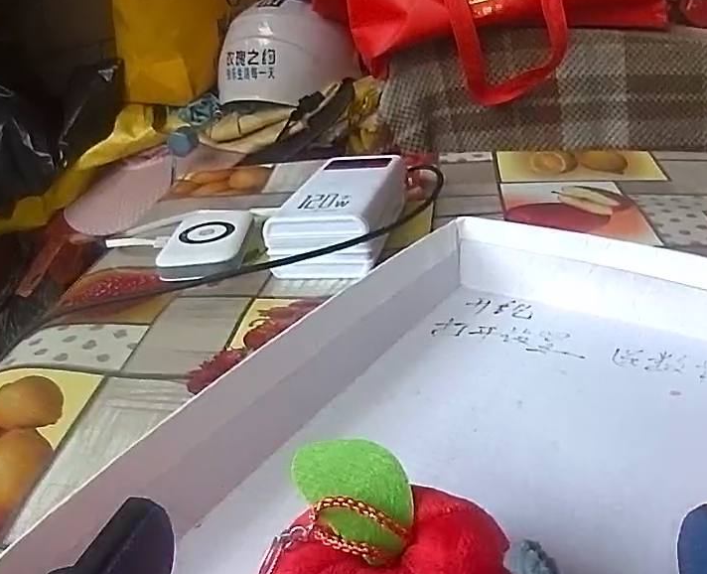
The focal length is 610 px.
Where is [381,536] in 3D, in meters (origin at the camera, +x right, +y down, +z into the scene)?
(0.006, 0.055, 0.128)

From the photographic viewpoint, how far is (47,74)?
1022 mm

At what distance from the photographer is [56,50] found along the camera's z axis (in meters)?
1.002

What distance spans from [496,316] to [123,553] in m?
0.247

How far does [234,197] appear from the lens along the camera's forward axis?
1.791 ft

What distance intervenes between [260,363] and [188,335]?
119 mm

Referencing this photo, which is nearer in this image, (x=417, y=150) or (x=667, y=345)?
(x=667, y=345)

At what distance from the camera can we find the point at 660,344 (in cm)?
26.6

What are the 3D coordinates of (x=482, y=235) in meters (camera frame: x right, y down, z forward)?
(0.070, -0.028, 0.329)

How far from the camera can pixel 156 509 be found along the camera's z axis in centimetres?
10.4

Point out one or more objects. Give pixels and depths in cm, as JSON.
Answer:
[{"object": "white tray", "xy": [641, 269], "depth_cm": 28.0}]

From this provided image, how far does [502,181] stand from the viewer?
20.17 inches

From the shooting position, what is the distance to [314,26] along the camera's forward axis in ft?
2.583

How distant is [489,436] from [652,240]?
230mm

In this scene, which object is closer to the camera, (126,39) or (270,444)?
(270,444)

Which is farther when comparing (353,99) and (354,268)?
(353,99)

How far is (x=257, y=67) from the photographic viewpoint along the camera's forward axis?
80.1 centimetres
